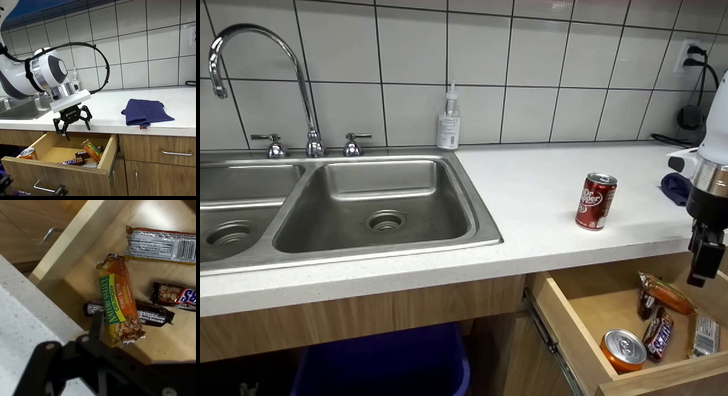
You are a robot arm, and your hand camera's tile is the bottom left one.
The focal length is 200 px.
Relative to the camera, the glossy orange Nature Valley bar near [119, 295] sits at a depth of 23.9 cm.
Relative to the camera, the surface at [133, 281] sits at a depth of 29.5 cm.
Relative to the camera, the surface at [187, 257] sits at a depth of 24.9 cm.
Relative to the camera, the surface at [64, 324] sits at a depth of 18.5 cm.
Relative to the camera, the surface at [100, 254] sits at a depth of 29.9 cm.
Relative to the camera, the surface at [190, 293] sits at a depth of 25.2 cm.
